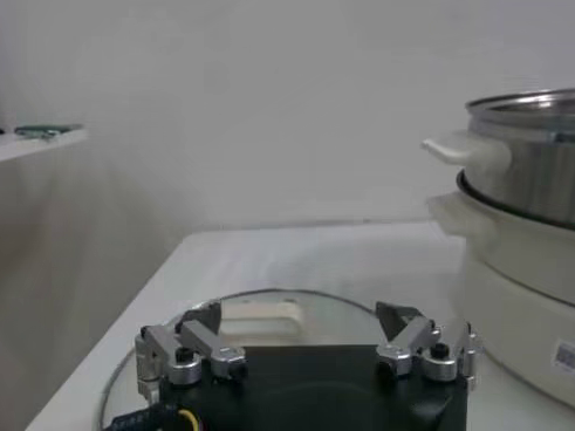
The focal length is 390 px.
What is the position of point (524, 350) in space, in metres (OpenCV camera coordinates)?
(0.187, 0.107, 0.304)

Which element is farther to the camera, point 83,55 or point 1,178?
point 1,178

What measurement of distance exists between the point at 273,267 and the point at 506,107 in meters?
0.347

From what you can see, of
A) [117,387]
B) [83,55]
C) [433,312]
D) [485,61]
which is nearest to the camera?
[117,387]

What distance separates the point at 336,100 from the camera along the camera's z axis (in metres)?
0.637

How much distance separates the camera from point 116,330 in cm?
43.7

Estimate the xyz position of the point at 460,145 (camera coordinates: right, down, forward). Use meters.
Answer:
(0.135, -0.054, 0.302)

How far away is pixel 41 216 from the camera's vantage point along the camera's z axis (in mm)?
749

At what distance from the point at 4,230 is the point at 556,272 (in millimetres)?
912

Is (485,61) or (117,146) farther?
(117,146)

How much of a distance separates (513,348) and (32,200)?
819 mm

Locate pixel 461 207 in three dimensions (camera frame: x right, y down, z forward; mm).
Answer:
(152, -7, 337)

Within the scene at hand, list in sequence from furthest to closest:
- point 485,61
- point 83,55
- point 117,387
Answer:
point 83,55, point 485,61, point 117,387

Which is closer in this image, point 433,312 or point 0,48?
point 433,312

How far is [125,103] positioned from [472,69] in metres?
0.577

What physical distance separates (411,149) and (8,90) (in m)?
0.719

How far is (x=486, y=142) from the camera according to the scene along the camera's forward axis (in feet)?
0.957

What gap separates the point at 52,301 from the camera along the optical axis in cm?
81.1

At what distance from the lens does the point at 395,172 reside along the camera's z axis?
0.667 m

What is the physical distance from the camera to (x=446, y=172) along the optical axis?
0.660 metres

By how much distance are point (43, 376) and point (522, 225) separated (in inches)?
40.48

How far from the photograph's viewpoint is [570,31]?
578mm

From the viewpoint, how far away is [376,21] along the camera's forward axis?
59.4cm
